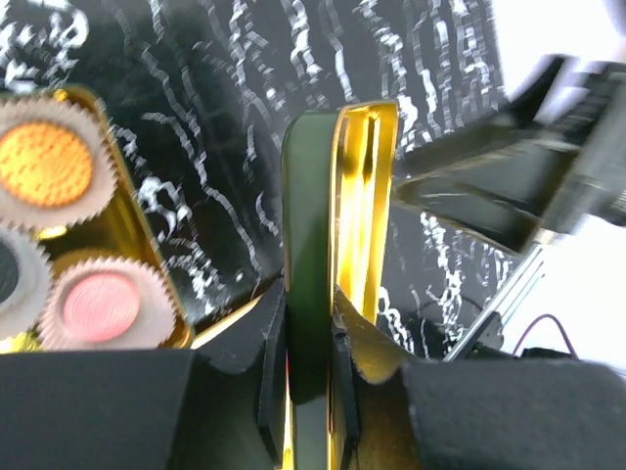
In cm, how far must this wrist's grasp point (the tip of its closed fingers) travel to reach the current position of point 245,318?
5.2

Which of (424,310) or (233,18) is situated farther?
(424,310)

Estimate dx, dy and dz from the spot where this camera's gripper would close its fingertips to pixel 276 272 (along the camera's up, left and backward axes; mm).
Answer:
(-12, 33, -205)

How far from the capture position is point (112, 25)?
0.252m

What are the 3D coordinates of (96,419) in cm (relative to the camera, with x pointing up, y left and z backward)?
(-1.4, 1.7, -3.0)

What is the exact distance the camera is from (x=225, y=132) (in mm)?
310

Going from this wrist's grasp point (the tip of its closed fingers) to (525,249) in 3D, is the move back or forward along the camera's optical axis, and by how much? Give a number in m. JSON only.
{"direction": "forward", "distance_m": 0.061}

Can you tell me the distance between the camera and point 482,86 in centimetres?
56.4

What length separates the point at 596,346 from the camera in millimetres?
782

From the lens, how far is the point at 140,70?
0.870 ft

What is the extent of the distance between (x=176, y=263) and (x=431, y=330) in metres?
0.374

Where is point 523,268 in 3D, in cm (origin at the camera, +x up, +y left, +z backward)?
(-5.7, -39.4, -71.3)

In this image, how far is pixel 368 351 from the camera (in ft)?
0.257

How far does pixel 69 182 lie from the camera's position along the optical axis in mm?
229

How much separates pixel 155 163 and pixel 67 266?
0.092 metres

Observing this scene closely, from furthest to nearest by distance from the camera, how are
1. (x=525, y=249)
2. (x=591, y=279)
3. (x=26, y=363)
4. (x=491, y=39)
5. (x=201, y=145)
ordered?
(x=591, y=279) > (x=491, y=39) > (x=201, y=145) > (x=525, y=249) > (x=26, y=363)

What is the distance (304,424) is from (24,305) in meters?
0.189

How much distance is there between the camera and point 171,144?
283 millimetres

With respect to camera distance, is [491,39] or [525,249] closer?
[525,249]

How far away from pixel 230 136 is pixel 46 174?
0.135m

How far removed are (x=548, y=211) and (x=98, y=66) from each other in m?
0.288

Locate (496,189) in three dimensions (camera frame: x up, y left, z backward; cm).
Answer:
(2.7, -9.9, -20.7)

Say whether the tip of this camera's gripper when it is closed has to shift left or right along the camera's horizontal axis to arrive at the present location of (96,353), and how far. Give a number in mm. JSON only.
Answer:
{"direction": "left", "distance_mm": 18}

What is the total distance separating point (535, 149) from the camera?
0.189 meters

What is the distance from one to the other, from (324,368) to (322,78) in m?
0.319

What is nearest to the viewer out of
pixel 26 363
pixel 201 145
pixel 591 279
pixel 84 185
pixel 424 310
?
pixel 26 363

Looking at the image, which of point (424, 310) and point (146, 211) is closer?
point (146, 211)
